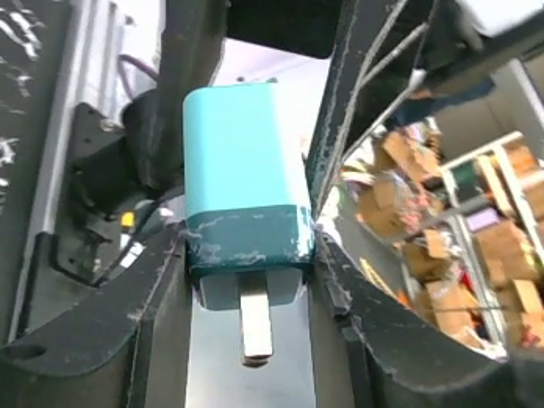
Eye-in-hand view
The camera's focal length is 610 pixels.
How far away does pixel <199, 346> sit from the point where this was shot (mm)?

Depth: 634mm.

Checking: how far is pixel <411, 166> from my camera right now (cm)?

The camera is 394.8cm from pixel <411, 166>.

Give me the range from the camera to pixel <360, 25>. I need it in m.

It's 0.148m away.

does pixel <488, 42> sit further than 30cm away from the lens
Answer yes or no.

Yes

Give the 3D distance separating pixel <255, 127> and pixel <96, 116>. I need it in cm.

I'd say 52.8cm.

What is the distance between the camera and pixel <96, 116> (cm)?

Around 62.6cm.

